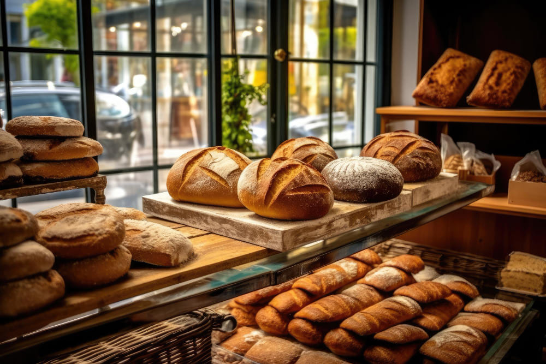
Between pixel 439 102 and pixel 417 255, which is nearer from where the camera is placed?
pixel 417 255

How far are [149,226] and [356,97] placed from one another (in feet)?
8.98

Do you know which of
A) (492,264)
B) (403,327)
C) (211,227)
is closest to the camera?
(211,227)

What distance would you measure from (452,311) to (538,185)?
0.96m

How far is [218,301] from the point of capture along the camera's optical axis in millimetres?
969

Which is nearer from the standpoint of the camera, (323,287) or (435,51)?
(323,287)

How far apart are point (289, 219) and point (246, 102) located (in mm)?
1774

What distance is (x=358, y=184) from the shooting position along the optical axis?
1429mm

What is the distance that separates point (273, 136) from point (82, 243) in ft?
7.47

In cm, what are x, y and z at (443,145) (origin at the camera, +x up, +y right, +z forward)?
(19, 91, 274)

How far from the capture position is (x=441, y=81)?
2.71 metres

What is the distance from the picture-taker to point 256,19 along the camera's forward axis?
9.62ft

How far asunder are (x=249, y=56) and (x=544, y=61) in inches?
59.9

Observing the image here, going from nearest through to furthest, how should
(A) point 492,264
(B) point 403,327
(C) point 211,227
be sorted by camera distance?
(C) point 211,227 → (B) point 403,327 → (A) point 492,264

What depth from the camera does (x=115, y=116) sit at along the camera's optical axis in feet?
8.21

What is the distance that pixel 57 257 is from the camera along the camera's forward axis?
35.4 inches

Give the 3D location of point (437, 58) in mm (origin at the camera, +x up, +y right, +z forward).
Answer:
(732, 969, 3051)

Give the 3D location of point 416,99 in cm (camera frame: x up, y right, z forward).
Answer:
(46, 79, 285)

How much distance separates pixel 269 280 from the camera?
1048 mm

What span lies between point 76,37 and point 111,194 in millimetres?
740

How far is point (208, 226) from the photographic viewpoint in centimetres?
132

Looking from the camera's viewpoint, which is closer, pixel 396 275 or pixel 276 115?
pixel 396 275

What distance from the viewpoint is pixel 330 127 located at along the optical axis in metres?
3.43
